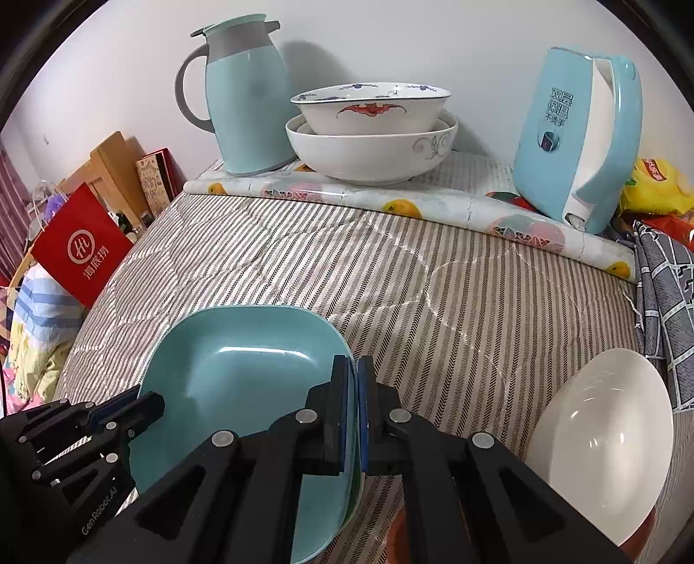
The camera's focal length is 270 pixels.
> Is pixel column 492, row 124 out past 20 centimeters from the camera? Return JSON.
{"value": true}
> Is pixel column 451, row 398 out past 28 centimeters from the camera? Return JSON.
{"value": false}
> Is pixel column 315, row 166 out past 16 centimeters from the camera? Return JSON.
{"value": true}
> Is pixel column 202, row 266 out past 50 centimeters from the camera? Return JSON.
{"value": false}
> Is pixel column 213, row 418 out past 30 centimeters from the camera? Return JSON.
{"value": false}
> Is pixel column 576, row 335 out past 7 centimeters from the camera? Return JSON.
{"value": true}
